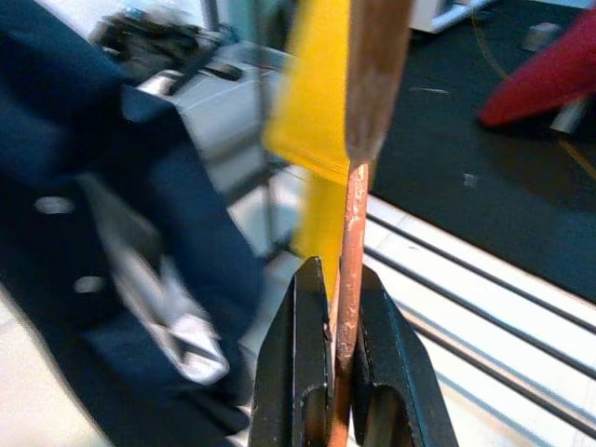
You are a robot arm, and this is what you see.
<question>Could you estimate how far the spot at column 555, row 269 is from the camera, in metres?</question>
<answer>About 0.931 m</answer>
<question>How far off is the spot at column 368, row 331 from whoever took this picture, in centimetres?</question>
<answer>About 7.4 cm</answer>
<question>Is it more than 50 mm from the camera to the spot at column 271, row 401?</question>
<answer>Yes</answer>
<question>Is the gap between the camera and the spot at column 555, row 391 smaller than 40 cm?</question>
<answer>No</answer>
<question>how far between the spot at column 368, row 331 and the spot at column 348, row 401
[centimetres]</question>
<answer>About 1.4 cm</answer>
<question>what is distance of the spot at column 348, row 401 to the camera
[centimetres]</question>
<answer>About 7.4 cm</answer>
